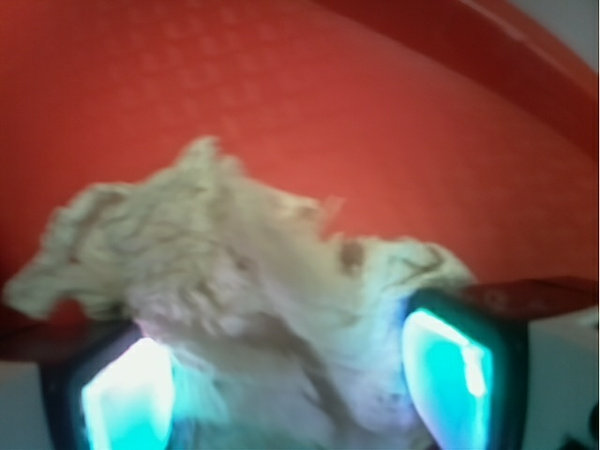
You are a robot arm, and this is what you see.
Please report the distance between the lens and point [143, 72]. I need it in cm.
9.5 cm
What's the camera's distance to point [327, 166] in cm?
9.3 cm
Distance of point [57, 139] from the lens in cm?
9.1 cm
